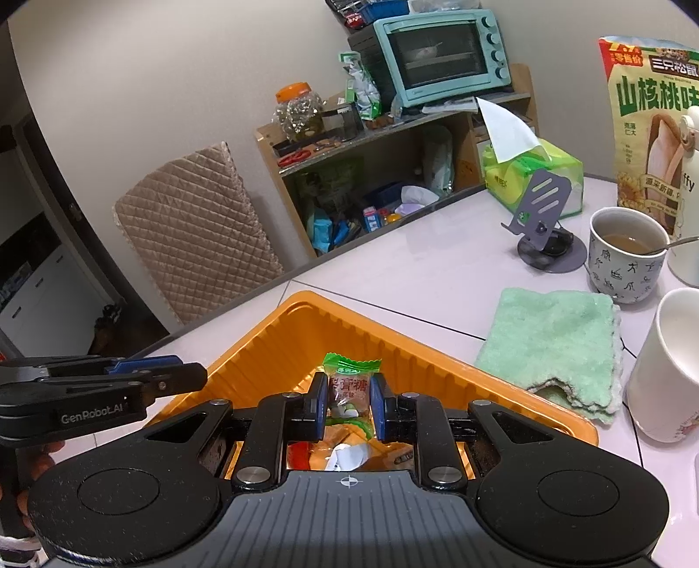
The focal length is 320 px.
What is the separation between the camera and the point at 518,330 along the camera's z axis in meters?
0.244

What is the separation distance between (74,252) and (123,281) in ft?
1.908

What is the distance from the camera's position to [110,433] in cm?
33.8

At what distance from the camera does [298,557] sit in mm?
37

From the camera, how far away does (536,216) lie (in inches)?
11.73

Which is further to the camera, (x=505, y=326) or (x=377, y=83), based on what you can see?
(x=377, y=83)

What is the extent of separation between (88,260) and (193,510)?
3.299 meters

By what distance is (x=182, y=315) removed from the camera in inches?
41.05

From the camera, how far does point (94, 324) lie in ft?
7.343

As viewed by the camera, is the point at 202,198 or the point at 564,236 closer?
the point at 564,236

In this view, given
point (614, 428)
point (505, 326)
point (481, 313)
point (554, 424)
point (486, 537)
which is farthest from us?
point (481, 313)

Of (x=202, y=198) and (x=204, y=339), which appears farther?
(x=202, y=198)

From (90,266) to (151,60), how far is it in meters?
2.341

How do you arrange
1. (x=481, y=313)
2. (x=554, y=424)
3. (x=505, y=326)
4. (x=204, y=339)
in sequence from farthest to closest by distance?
1. (x=204, y=339)
2. (x=481, y=313)
3. (x=505, y=326)
4. (x=554, y=424)

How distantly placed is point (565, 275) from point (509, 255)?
0.248 ft

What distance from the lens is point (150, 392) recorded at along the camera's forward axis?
0.495ft

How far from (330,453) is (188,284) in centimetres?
94.4

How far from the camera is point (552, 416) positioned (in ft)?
0.473

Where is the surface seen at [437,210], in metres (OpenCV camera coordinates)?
(0.139, -0.145, 0.491)

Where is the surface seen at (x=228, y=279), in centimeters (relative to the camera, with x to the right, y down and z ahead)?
(-40.1, -7.3, 103.4)

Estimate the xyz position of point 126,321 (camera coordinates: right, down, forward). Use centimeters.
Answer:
(-187.6, 16.8, 229.1)

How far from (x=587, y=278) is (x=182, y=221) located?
1.021 metres

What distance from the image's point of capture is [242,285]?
3.458 ft
